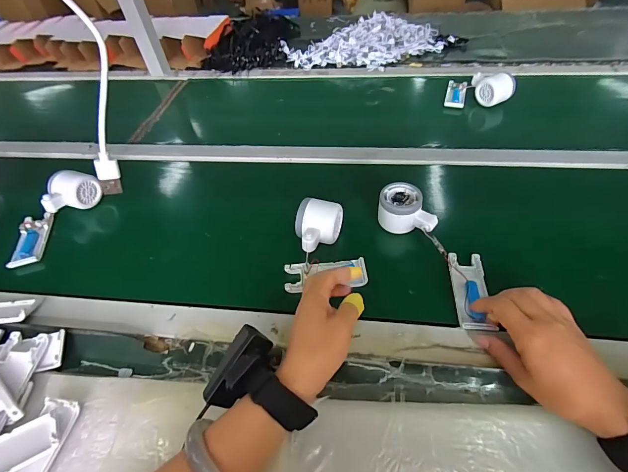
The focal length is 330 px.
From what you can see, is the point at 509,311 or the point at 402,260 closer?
the point at 509,311

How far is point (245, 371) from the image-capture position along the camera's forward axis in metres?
0.292

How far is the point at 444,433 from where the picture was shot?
313 mm

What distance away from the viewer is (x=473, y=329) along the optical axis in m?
0.373

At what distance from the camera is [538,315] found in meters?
0.315

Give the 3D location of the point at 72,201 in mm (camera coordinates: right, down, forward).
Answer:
(-399, -58, 551)

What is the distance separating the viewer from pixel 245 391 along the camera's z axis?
0.933 feet

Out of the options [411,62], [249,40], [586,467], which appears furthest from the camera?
[249,40]

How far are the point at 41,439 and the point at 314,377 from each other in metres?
0.273

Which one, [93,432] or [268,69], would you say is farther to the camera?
[268,69]

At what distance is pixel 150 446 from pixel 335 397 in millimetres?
179

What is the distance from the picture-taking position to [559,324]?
0.309 meters

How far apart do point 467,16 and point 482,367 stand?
107.4cm

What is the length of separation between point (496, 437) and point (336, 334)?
0.176m

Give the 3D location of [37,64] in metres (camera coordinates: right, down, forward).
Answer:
(-0.865, -0.538, 1.029)

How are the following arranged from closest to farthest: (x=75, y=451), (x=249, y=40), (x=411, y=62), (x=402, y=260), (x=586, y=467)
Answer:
(x=586, y=467)
(x=75, y=451)
(x=402, y=260)
(x=411, y=62)
(x=249, y=40)

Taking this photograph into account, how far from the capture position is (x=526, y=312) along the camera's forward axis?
0.320m

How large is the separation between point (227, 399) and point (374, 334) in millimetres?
175

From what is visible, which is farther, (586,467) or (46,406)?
(46,406)

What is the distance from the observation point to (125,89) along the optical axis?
0.968 m

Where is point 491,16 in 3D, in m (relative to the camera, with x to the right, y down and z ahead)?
(0.545, -0.674, 0.977)

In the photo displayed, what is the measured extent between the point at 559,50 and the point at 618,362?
2.960 feet

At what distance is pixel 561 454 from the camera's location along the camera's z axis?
0.291m
